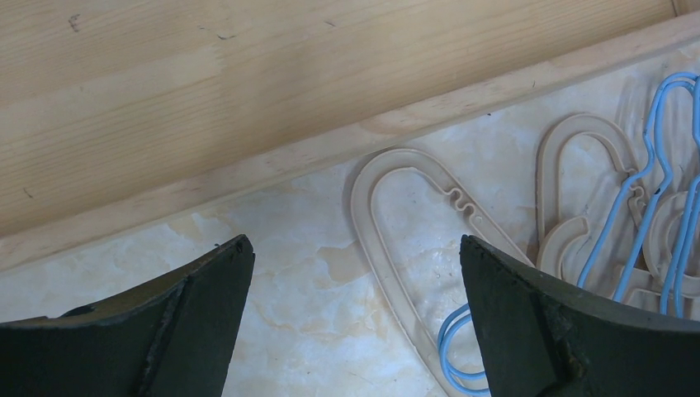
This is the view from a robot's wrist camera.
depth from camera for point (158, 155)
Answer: Approximately 23.2 cm
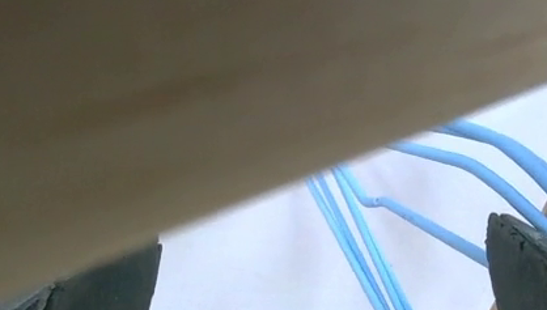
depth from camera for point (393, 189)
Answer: Approximately 41.6 cm
